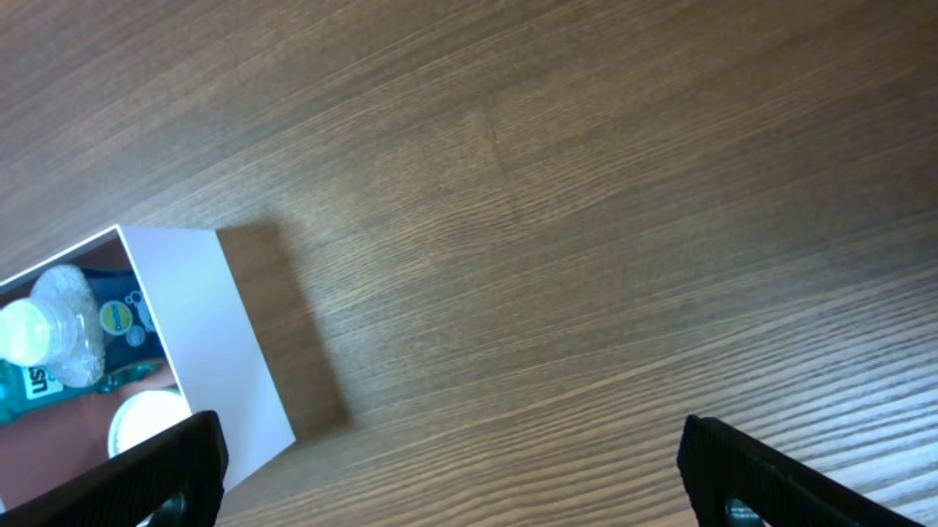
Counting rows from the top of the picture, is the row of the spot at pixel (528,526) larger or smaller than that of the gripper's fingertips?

The row number is larger for the spot at pixel (528,526).

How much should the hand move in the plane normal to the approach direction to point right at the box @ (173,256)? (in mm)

In the gripper frame, pointing the fingers straight at the box @ (173,256) calls for a shift of 211 millimetres left and 67 millimetres down.

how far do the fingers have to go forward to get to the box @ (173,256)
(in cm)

In the pointing direction, the distance still to close between the jaws and the box @ (173,256) is 23.8 centimetres.

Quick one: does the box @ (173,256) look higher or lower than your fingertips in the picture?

In the picture, the box @ (173,256) appears higher than the fingertips.

